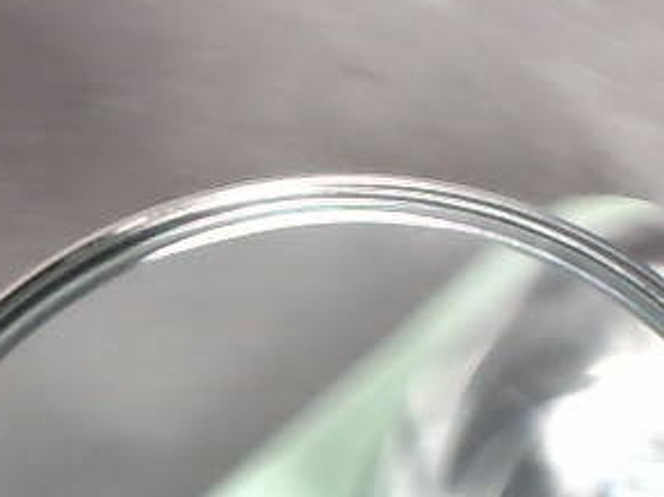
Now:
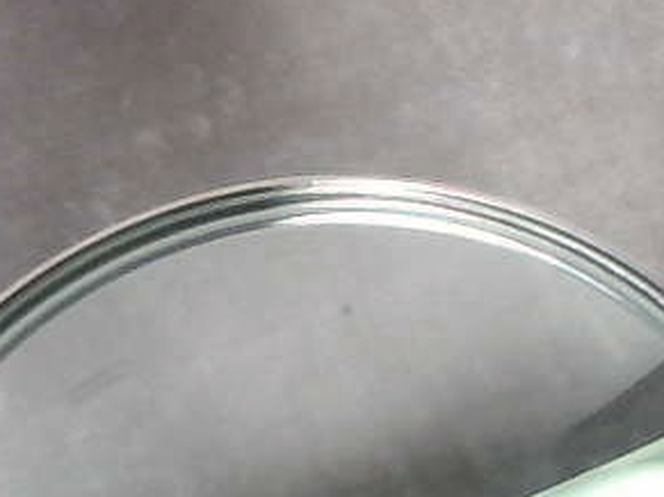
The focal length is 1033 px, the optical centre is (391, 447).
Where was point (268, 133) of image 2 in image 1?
out of view
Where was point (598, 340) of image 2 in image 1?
[136, 431]
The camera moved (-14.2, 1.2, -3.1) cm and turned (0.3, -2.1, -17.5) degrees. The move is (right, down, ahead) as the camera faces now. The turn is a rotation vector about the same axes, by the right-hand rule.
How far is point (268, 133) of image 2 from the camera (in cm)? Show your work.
In image 1: out of view, so can't triangulate
Estimated depth: about 37.1 cm
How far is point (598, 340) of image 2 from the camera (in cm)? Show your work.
In image 1: (136, 431)
Lens distortion: small
With the camera's turn undone = (136, 431) rotated by (-0.3, 2.1, 17.5) degrees = (191, 367)
Disparity in x = 191 - 598 = -407 px
Pixels from centre = 191 - 391 = -200 px
Depth = (focal length * move right - pixels from centre * move ahead) / disparity = (1033 * (-14.2) - (-200) * (-3.1)) / (-407) = (-14668.6 - 620) / (-407) = -15288.6 / (-407) = 37.6 cm
